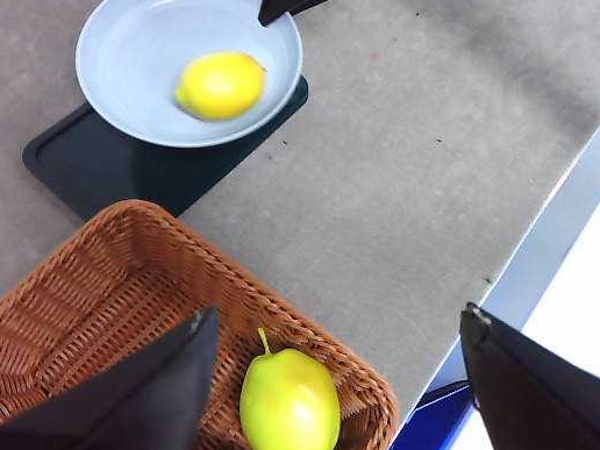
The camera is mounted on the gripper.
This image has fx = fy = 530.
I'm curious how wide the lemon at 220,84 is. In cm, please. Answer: 8.5 cm, roughly.
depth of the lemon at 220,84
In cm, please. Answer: Depth: 51.9 cm.
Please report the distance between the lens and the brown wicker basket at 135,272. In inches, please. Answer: Somewhere near 18.6 in.
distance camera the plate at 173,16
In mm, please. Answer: Depth: 594 mm.
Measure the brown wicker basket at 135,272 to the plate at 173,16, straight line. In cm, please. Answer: Around 30.0 cm, point to point.
